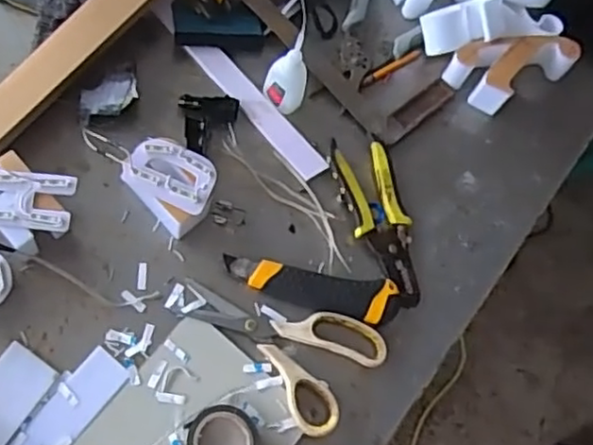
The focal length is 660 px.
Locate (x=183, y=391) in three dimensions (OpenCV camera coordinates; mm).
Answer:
(-97, 144, 564)

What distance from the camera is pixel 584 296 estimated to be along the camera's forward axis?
1.521 meters

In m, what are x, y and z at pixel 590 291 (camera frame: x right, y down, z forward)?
(0.621, 0.143, 1.526)

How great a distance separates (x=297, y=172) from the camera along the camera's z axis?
66.6cm

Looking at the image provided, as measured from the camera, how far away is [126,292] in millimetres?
591

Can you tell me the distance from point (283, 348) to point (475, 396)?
930mm

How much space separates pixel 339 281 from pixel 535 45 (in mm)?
346

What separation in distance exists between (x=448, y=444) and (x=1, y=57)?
1.103 metres

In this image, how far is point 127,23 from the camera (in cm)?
66.9

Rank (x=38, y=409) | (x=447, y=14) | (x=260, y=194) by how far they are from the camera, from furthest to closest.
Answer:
(x=447, y=14), (x=260, y=194), (x=38, y=409)

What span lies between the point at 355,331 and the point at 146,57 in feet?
1.168

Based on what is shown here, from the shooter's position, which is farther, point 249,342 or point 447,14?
point 447,14

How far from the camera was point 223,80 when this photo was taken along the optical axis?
0.689 meters

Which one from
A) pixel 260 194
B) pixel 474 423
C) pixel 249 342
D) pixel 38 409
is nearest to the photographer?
pixel 38 409

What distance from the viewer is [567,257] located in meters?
1.557

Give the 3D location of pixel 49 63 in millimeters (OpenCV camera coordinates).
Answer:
(-237, -152, 599)

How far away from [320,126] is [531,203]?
0.743 ft

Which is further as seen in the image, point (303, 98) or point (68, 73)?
point (303, 98)

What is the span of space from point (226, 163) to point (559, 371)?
105.3cm

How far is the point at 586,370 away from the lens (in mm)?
1465

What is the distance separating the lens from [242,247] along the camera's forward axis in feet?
2.061

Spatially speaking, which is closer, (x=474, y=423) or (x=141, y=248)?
(x=141, y=248)

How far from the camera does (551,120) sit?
2.504 feet
